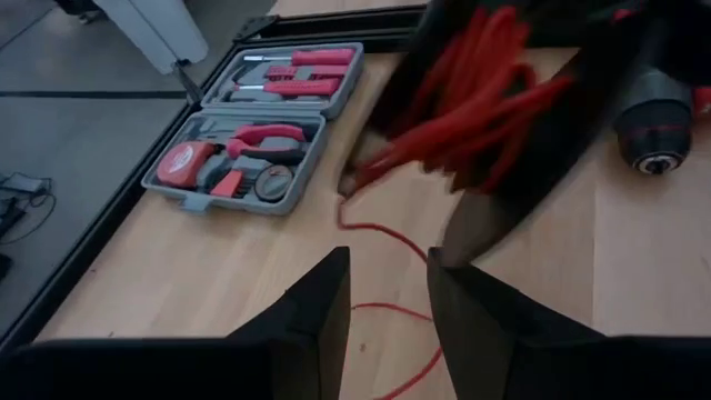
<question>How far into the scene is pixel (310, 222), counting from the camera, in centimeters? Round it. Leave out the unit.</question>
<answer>34</answer>
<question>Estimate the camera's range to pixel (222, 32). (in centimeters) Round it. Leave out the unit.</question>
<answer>246</answer>
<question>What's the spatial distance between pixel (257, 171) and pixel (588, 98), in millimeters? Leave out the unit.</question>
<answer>350</answer>
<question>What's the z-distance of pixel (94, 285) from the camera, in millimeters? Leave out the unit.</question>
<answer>375</answer>
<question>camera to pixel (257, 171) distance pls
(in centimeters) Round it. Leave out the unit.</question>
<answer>38</answer>
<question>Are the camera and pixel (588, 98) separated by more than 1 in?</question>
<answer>Yes.</answer>
